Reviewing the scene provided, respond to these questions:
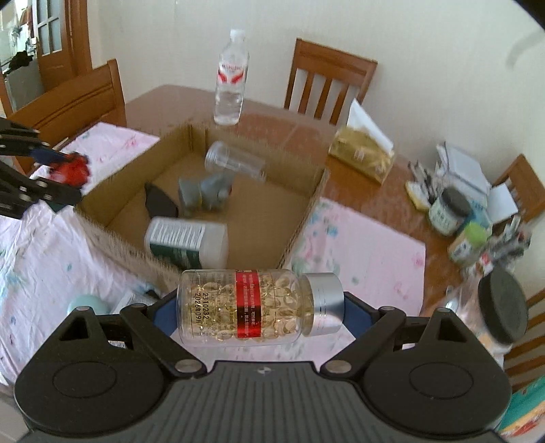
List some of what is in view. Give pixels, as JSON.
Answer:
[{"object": "clear capsule bottle", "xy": [252, 308]}]

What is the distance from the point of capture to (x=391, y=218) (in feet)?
1.367

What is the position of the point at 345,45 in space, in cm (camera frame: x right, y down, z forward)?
(37.3, -86.2, 88.0)

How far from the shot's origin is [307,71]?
3.251ft

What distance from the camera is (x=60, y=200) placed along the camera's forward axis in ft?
0.514

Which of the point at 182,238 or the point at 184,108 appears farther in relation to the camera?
the point at 184,108

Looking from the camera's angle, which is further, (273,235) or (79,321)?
(273,235)

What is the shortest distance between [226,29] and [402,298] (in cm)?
139.4

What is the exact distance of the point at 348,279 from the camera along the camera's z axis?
0.325m

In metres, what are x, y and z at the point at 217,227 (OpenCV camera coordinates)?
(-0.046, -0.006, 0.252)

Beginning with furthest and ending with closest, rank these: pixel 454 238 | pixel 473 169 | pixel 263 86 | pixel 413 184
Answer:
1. pixel 263 86
2. pixel 473 169
3. pixel 413 184
4. pixel 454 238

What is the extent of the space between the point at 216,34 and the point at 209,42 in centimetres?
6.8

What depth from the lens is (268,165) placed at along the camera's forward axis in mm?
388

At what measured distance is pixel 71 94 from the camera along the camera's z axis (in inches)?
17.66

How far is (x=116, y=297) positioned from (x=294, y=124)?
52.9 centimetres

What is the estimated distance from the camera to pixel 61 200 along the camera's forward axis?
0.515ft

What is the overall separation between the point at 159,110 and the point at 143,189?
13.02 inches

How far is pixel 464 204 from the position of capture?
1.191ft
